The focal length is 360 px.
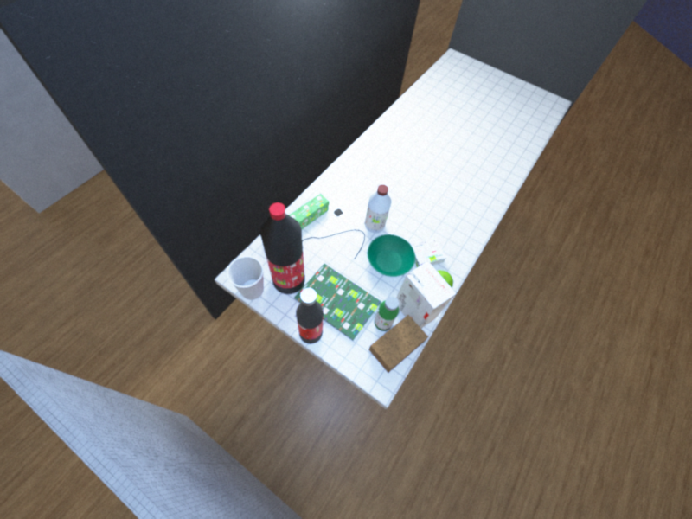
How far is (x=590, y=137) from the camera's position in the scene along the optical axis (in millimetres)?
2260

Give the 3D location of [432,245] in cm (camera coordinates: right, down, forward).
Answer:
(24.4, -4.0, 102.6)

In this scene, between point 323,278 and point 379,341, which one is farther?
point 323,278

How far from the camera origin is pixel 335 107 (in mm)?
1405

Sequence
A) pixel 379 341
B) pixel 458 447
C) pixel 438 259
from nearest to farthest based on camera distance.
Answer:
pixel 379 341 < pixel 438 259 < pixel 458 447

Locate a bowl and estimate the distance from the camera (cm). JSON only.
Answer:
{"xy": [391, 255], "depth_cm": 102.8}

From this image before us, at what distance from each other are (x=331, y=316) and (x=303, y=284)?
11.6 cm

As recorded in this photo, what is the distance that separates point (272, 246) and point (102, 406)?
0.443 metres

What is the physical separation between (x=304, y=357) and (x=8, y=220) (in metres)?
1.559

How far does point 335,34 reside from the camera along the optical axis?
1150mm

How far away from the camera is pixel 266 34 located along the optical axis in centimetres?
91.2

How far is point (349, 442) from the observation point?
1.341m

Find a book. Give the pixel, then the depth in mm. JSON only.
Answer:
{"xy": [341, 301], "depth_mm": 943}

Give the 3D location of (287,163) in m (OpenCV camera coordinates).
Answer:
(-0.215, -0.352, 1.335)

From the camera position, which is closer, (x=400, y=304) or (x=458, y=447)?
(x=400, y=304)

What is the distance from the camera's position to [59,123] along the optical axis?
1.596 metres

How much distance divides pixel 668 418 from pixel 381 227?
145.9 centimetres

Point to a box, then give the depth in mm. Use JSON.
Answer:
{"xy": [398, 343], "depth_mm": 867}

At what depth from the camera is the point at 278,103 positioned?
3.614ft

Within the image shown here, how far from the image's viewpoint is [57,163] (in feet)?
5.513
